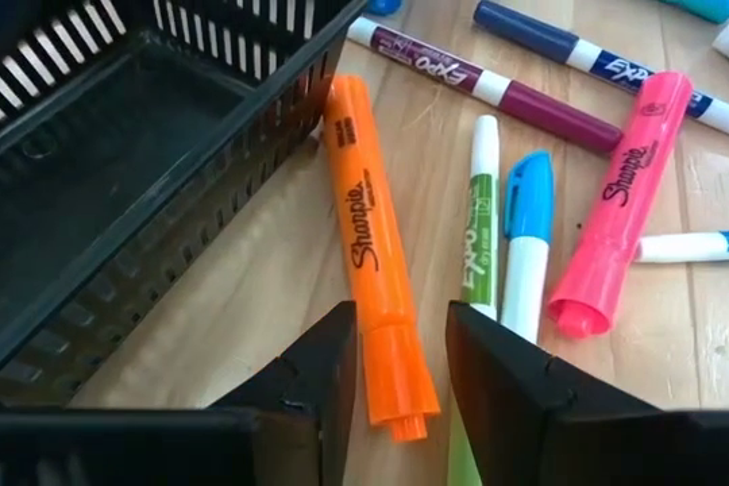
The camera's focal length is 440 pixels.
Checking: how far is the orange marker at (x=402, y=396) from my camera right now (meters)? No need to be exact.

0.11m, roughly.

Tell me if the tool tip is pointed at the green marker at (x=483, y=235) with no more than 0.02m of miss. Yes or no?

No.

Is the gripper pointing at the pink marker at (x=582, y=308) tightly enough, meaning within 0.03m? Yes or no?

No.

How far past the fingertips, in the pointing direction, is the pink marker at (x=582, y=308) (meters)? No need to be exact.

Roughly 0.02m.

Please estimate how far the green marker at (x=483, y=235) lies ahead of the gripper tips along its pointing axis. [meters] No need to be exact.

Still 0.04m.

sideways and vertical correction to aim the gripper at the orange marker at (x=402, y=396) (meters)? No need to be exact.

Adjust 0.00m to the left and 0.02m down.

